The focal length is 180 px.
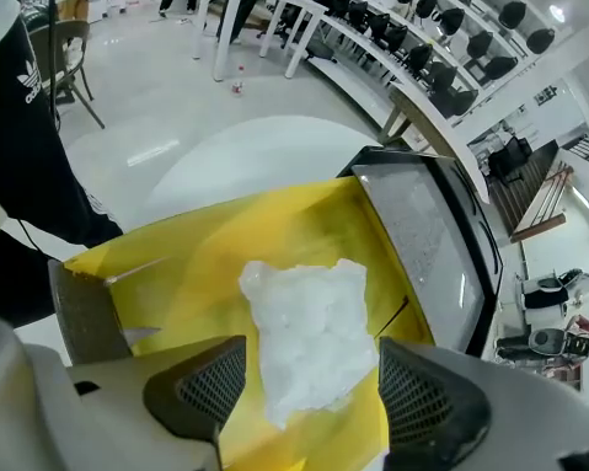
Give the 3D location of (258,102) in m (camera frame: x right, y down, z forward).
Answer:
(-0.294, -1.051, 1.305)

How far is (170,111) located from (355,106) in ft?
5.872

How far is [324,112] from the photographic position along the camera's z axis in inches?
60.00

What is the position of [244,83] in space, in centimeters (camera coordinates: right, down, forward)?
(-45.2, -131.5, 134.8)

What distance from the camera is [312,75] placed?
5.741 ft

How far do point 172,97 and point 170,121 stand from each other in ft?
0.927

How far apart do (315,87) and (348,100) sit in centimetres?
40.6

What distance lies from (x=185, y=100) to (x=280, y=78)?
95.7 centimetres

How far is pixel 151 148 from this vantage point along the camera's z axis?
3.025 feet

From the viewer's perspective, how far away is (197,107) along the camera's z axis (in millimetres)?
1116

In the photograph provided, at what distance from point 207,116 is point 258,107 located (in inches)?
15.71

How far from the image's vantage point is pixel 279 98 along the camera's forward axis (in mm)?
1399

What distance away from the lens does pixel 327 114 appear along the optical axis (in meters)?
1.525

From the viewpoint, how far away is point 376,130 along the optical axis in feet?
5.657

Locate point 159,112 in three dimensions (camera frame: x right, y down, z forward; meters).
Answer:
(-0.937, -0.848, 1.011)

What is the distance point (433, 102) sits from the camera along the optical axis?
118.9 cm

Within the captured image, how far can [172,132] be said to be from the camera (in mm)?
997

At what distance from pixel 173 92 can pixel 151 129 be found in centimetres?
42.9
